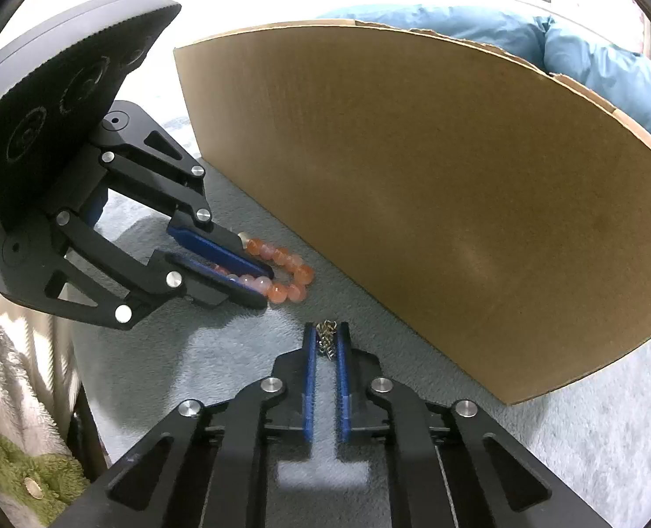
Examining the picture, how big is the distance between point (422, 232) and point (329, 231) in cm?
5.2

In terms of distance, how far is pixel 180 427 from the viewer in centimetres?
5.7

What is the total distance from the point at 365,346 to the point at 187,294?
81 mm

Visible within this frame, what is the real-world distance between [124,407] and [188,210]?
0.11 meters

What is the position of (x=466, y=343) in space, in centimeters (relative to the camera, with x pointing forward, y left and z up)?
(9.1, -5.4, -3.0)

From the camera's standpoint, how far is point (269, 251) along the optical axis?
13.7 cm

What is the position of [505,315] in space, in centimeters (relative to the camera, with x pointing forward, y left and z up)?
(6.7, -5.3, -1.5)

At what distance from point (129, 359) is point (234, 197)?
4.95 inches

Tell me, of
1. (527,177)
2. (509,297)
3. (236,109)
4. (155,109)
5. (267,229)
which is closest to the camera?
(527,177)

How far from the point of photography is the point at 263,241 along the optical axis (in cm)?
14.1

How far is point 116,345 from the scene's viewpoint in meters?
0.12

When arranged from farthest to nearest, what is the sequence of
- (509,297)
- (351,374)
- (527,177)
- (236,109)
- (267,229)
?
(267,229)
(236,109)
(351,374)
(509,297)
(527,177)

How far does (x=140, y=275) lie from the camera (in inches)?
3.39

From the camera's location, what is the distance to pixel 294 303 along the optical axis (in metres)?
0.13

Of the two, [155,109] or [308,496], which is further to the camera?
[155,109]

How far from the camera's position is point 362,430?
63mm

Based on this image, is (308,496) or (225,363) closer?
(308,496)

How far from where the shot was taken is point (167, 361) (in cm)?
11.4

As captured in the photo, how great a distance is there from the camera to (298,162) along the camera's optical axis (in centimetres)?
10.3

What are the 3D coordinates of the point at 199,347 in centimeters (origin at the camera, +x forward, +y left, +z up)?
(11.8, 6.2, -4.1)

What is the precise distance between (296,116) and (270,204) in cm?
7.4

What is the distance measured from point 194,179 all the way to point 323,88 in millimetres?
86

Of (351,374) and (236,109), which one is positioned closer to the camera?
(351,374)
